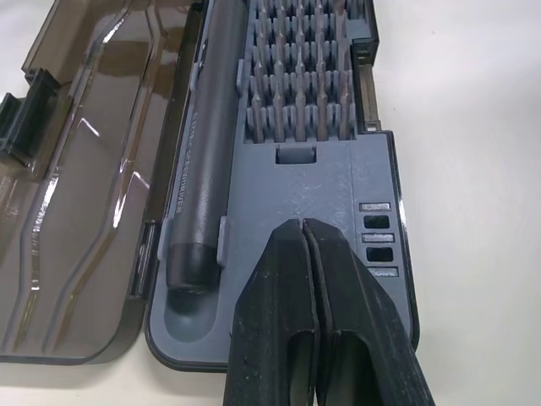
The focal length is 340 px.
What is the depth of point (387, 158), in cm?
11.2
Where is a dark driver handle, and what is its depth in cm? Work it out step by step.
Pixel: (202, 161)
Edge pixels: (191, 143), (233, 148)
Apparent span = sqrt((233 - 191)**2 + (148 - 143)**2) = 42 px
Actual span ~ 1.4 cm
Distance = focal length * actual span / apparent span = 340 * 1.4 / 42 = 11.3 cm
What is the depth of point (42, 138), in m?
0.156
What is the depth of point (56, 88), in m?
0.167
